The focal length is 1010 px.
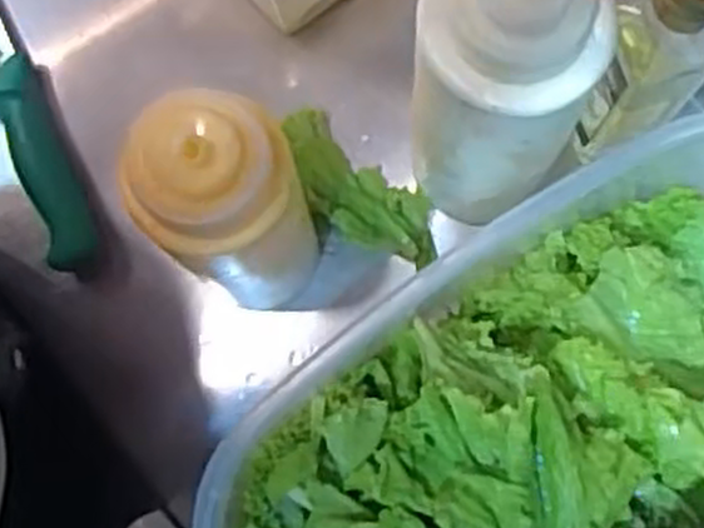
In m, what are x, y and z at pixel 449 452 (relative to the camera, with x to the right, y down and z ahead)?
(0.043, 0.083, 0.450)

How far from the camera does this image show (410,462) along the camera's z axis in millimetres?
451

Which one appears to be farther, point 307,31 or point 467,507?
point 307,31

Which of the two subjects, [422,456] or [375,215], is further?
[375,215]

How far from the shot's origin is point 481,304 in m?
0.519

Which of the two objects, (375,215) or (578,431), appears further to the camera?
(375,215)

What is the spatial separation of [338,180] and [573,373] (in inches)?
7.24

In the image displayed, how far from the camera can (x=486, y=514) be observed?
1.408 ft

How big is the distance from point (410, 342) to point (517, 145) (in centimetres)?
12.9

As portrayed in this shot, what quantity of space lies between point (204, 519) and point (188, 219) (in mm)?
132

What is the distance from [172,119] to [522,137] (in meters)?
0.141

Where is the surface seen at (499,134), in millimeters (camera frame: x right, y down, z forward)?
(60, -53, 409)

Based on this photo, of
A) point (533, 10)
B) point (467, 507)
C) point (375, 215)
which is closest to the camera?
point (533, 10)

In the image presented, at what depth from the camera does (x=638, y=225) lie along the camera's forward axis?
1.775 ft

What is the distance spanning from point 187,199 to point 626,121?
233 millimetres

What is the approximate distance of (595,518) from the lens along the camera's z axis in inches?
17.68

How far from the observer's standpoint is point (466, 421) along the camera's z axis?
45.3 centimetres

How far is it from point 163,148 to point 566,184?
0.186 meters

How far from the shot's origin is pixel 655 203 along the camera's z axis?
536 millimetres

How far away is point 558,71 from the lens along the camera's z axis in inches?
14.60

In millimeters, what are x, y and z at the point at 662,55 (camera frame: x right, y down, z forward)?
(145, -98, 460)

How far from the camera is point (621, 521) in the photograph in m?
0.466

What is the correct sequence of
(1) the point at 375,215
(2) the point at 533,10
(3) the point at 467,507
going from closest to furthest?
1. (2) the point at 533,10
2. (3) the point at 467,507
3. (1) the point at 375,215
